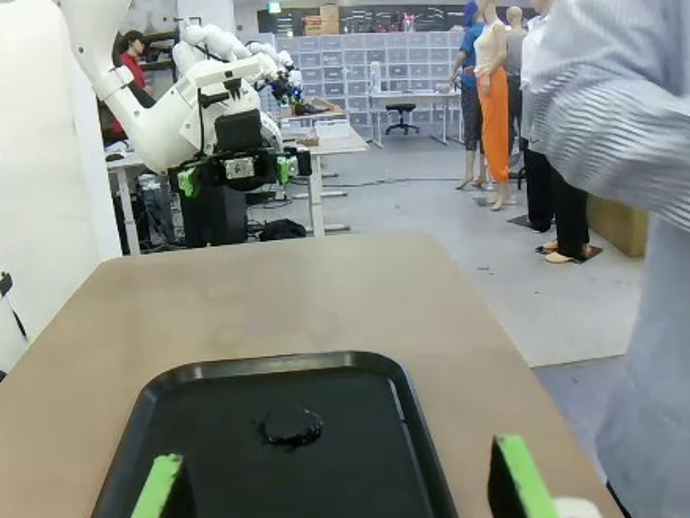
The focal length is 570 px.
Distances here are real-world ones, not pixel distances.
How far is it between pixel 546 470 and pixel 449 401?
4.89 inches

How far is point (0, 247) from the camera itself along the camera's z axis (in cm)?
175.3

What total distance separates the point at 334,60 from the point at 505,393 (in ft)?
18.995

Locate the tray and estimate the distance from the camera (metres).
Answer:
[422,514], 0.366 metres

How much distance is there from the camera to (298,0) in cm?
558.6

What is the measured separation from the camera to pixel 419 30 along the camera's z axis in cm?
583.2

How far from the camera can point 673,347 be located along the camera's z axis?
0.413 m

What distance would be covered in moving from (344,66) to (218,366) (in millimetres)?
5740

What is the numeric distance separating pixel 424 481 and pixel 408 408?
90 mm

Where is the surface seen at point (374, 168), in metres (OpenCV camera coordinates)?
(0.313, -0.945, 5.946)

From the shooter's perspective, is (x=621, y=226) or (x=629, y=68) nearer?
(x=629, y=68)

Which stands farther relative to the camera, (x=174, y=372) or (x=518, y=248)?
(x=518, y=248)

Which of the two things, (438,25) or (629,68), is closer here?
(629,68)

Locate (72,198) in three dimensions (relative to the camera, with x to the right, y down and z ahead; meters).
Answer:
(-0.909, -0.211, 1.768)

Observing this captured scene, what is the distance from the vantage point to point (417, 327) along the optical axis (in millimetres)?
645

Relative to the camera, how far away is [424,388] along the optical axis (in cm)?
52.3

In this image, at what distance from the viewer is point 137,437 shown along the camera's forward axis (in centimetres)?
45.9

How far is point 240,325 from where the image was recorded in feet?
2.225
